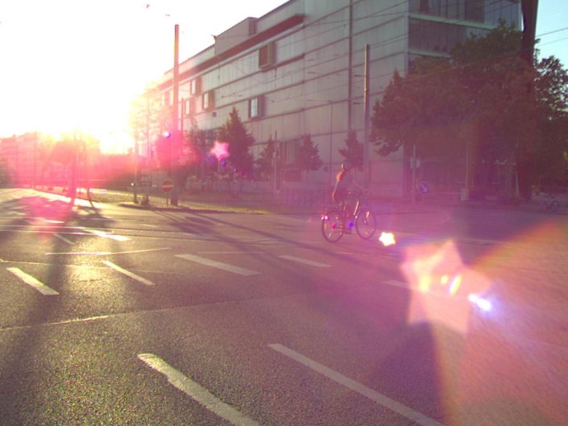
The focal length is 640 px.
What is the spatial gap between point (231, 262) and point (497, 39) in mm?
53895

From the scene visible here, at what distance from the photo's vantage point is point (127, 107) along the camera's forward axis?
3138 cm

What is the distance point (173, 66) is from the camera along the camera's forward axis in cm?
3079

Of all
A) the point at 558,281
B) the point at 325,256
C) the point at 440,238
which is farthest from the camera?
the point at 440,238

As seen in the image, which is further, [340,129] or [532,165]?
[340,129]

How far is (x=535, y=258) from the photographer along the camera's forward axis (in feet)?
38.7

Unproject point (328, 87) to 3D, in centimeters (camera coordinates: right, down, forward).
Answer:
(550, -1500, 7775)

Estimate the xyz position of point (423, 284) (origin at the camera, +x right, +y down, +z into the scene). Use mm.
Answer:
(1910, 948, 8897)

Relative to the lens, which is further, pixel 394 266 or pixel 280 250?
pixel 280 250

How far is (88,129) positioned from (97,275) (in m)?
39.7

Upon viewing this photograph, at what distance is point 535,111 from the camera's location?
42960 mm

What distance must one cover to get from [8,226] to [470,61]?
48393 mm

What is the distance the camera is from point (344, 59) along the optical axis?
7468cm

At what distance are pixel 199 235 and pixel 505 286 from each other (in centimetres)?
853

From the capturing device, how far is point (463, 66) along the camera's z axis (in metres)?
64.7

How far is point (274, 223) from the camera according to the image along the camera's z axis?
20.8 metres

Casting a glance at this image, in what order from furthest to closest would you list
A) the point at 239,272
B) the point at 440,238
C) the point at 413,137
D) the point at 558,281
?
1. the point at 413,137
2. the point at 440,238
3. the point at 239,272
4. the point at 558,281

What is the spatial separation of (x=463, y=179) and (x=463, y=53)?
12041mm

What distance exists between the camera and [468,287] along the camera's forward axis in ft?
28.2

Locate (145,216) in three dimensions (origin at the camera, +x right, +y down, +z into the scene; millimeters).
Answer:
(-5366, 106, 24354)

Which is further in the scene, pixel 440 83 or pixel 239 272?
pixel 440 83

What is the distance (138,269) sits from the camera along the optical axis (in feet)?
33.9

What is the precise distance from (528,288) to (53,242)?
32.7 ft
